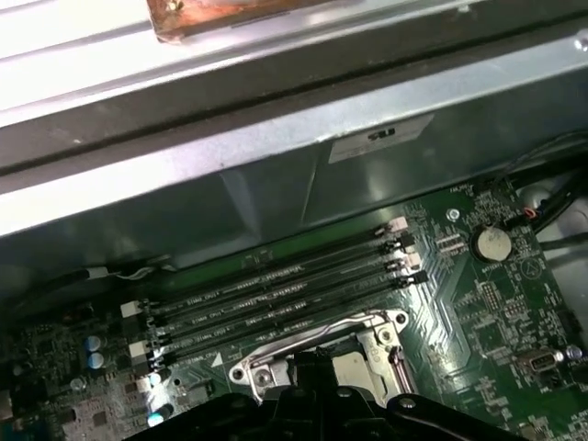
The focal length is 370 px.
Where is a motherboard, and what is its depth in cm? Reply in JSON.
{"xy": [435, 280], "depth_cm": 20.9}
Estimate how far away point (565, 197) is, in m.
0.229
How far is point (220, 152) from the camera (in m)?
0.063
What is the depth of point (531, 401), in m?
0.197
